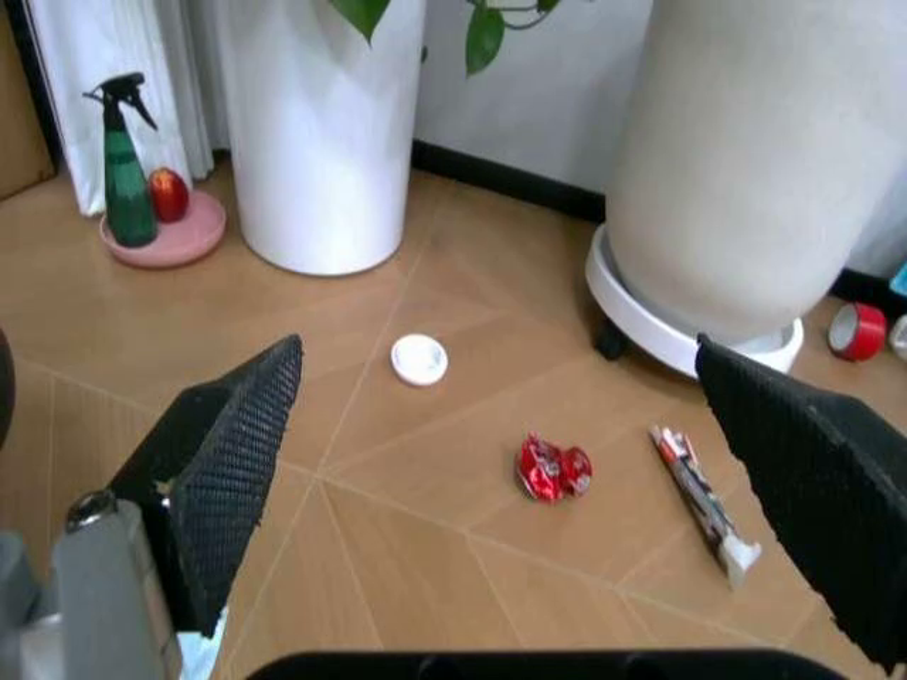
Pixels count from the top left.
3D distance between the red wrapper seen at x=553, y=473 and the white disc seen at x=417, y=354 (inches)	10.7
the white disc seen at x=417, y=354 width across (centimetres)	9.1
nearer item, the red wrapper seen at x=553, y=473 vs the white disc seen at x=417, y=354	red wrapper
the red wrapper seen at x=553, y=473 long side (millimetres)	99
